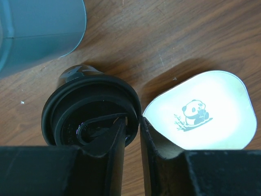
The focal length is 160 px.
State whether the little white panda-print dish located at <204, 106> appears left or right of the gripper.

right

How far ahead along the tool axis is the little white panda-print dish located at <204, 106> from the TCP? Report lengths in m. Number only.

0.068

